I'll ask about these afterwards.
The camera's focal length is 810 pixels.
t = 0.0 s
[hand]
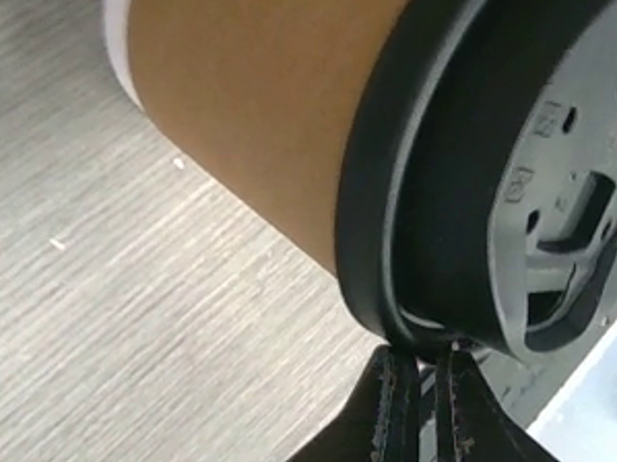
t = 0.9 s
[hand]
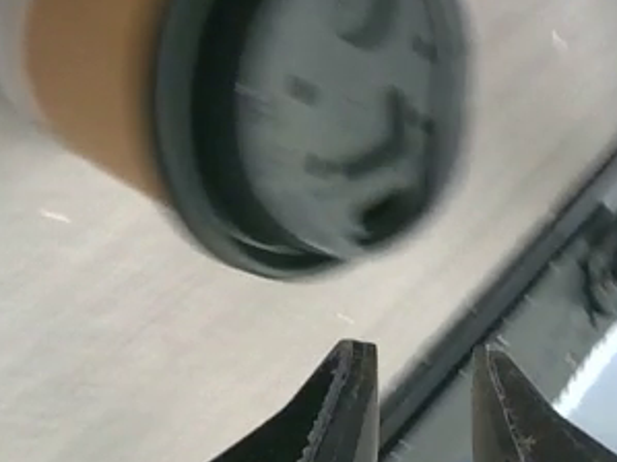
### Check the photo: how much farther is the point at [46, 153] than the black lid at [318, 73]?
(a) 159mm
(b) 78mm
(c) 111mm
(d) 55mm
b

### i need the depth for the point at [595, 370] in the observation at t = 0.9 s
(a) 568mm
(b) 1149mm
a

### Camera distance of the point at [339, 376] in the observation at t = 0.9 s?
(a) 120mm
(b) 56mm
a

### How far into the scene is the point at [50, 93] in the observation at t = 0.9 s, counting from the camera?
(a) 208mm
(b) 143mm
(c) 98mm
a

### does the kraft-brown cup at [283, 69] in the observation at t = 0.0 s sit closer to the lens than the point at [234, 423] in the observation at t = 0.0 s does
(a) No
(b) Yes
b

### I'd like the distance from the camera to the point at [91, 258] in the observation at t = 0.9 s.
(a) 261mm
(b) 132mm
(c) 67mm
a

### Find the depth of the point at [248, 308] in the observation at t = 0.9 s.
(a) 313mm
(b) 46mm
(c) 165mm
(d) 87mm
a

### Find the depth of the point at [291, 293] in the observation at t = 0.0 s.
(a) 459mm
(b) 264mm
b

